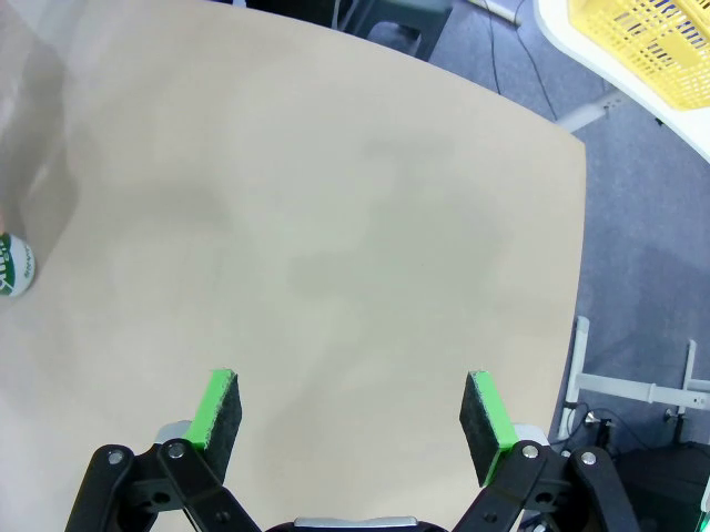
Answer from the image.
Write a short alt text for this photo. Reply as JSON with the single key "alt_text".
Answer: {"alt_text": "View from above of a mostly bare table, with an open robot gripper in the foreground"}
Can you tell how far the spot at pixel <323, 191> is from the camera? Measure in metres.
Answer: roughly 0.338 m
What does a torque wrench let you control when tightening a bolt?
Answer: How much torque is applied
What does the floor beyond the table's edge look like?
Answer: The floor is a plain bluish grey.
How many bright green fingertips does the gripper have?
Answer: Two fingertips
